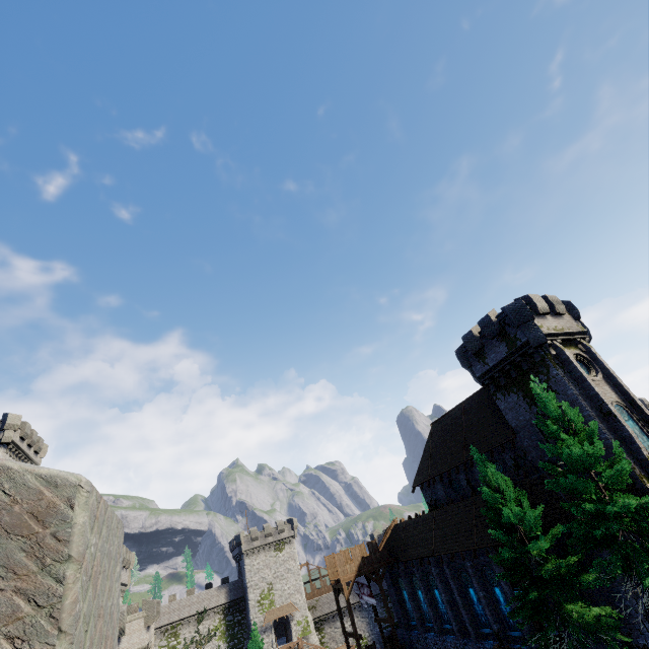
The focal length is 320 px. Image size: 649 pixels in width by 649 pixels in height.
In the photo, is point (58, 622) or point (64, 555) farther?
point (64, 555)

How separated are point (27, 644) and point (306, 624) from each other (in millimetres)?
73497

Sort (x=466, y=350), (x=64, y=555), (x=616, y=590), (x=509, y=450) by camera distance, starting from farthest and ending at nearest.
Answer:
1. (x=466, y=350)
2. (x=509, y=450)
3. (x=616, y=590)
4. (x=64, y=555)

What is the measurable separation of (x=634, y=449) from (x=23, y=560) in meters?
28.3

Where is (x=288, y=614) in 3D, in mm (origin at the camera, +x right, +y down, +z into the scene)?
(-6129, 49293, 55250)

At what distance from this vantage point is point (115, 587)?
84.7 inches

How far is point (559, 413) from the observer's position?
17.7 metres

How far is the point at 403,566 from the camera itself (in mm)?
34375

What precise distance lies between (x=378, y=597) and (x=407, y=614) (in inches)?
1309

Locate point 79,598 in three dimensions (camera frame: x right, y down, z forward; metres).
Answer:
(-1.06, 1.19, 1.41)

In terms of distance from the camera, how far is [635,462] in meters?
19.6

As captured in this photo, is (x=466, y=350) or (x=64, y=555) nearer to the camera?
(x=64, y=555)

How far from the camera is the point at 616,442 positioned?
53.6 feet

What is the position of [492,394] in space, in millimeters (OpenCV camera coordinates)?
(14328, 6017, 27703)

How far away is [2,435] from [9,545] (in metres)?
50.1

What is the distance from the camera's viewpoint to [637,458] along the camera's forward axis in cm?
1983

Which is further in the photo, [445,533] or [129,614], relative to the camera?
[129,614]

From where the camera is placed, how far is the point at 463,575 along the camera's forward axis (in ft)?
89.1

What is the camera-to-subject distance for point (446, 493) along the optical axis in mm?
32625

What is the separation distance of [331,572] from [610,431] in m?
30.0

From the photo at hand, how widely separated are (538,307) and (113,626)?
29570mm

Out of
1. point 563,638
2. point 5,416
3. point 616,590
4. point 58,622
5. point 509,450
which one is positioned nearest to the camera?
point 58,622

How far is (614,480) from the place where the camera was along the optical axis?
49.9 feet
